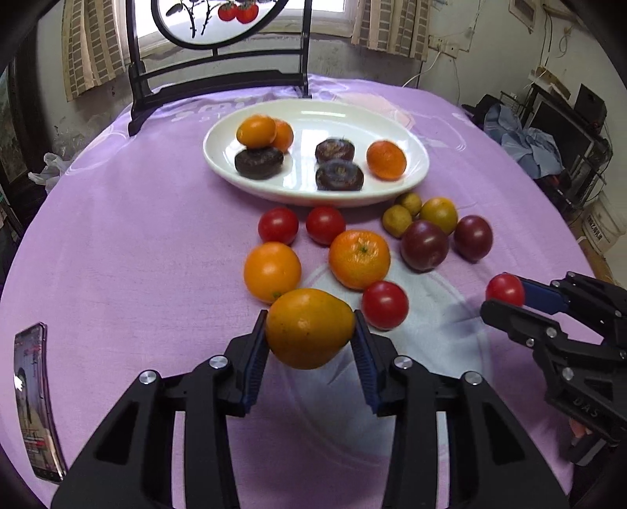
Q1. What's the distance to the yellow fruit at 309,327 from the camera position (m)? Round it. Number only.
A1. 0.09

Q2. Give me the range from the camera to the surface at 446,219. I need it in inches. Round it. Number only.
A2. 7

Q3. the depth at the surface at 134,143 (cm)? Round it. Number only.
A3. 28

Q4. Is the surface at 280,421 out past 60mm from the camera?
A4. Yes.

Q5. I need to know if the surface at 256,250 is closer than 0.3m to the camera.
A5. Yes.

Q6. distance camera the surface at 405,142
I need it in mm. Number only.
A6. 269

